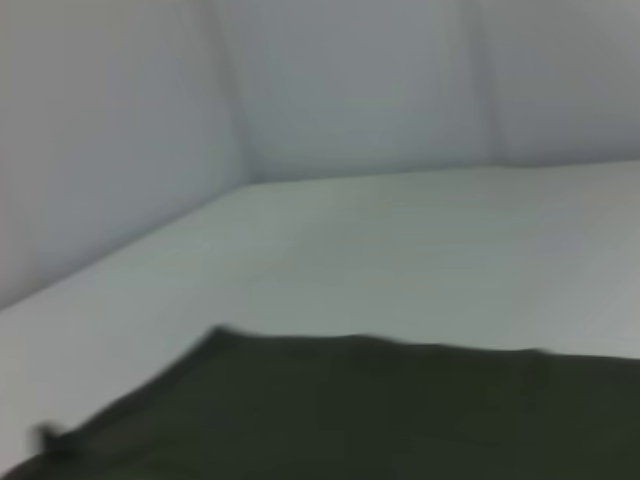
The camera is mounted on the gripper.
Let me know whether the surface at (392,140) is farther from the camera than 50 cm.
A: Yes
B: No
=> A
Tell me how far into the scene the surface at (508,257) sits, measured from the camera.
A: 42.3 cm
B: 75.3 cm
=> B
How far away does the surface at (349,173) sit from the point where this was shot?
A: 116.5 cm
B: 245.6 cm
=> A
